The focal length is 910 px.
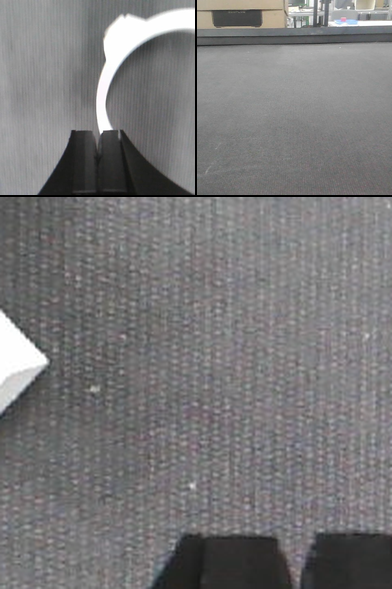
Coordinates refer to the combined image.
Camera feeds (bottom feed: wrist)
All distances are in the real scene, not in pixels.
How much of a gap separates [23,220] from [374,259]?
82 mm

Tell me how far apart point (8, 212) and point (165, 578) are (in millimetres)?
133

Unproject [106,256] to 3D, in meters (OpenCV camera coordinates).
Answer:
(-0.021, -0.031, 0.211)

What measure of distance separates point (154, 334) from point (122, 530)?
46mm

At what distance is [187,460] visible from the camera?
0.701 feet

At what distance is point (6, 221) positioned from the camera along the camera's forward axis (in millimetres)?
211

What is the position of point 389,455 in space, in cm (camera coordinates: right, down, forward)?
(4.6, 1.5, 21.4)

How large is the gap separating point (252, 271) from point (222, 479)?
49 millimetres

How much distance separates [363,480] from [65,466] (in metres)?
0.069

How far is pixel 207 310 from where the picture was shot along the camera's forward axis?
0.212 meters

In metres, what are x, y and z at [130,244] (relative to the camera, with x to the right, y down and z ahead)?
(-0.015, -0.034, 0.212)

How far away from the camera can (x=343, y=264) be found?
21.3 cm

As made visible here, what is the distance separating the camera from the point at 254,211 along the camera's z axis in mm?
213

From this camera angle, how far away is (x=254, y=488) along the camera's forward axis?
0.217 m

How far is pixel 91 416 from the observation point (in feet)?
0.696

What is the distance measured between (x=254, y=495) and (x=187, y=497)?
1.6 cm

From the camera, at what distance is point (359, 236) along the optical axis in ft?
0.698

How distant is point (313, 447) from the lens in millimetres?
214
